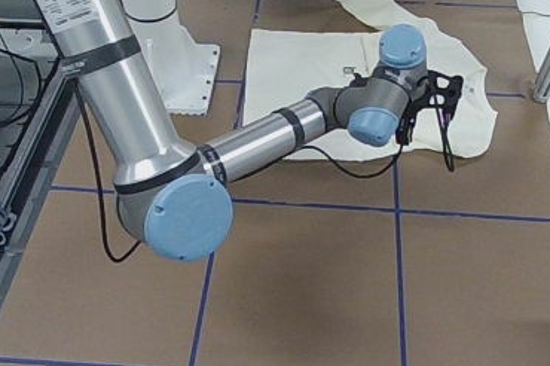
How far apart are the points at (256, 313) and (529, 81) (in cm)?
97.9
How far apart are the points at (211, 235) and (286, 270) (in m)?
0.454
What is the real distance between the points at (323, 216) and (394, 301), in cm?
25.1
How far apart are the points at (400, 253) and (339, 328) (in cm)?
22.2
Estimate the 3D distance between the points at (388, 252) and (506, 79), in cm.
66.8
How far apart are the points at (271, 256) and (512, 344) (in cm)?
50.9
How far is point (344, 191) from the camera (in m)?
1.274
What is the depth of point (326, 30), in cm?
162.6
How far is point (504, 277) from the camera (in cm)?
114.6
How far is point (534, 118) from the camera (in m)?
1.408
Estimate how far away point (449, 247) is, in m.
1.187
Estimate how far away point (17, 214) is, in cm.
224.8
